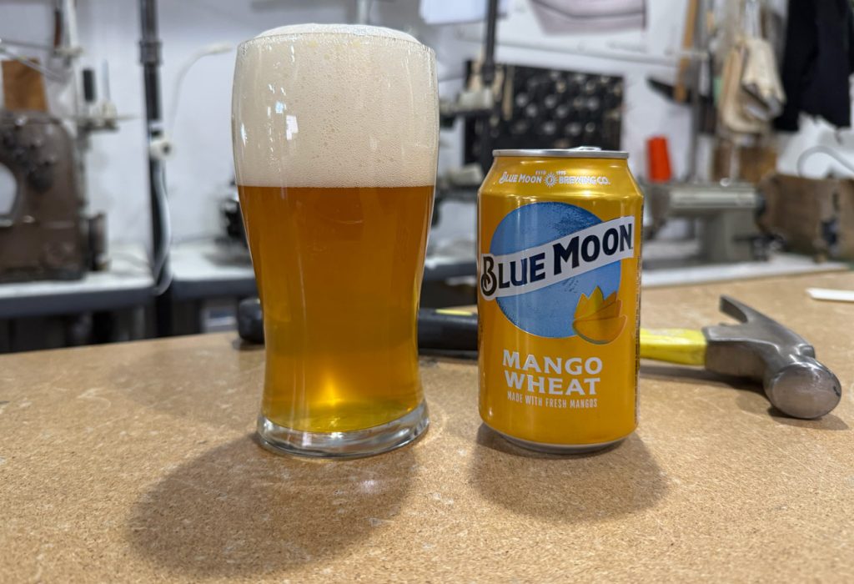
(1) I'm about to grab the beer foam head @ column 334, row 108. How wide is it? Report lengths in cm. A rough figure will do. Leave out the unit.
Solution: 8
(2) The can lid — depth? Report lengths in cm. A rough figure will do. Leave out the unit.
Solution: 39
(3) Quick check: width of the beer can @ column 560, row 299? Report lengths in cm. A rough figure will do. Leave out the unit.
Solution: 7
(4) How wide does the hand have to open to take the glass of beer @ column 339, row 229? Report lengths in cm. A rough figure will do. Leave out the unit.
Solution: 7
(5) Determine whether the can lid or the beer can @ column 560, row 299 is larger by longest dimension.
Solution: beer can
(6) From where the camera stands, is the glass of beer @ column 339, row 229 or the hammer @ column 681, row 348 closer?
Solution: glass of beer
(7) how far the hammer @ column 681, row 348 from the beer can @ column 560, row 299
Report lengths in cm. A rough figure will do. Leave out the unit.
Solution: 13
